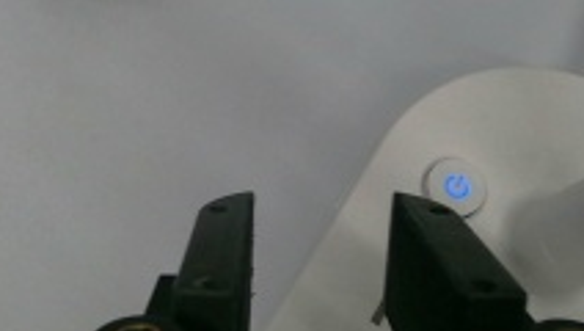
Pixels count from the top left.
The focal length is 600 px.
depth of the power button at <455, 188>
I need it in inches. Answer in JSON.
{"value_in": 6.2}
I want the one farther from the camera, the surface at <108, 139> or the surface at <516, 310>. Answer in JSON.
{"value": "surface at <108, 139>"}
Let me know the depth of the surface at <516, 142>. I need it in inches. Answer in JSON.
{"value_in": 6.5}
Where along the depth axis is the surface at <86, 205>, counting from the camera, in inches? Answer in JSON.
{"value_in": 6.8}
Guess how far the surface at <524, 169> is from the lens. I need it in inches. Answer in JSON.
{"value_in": 6.4}
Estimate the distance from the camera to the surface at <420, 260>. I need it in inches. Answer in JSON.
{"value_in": 3.6}
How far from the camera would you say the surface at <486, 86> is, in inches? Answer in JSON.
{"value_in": 6.7}
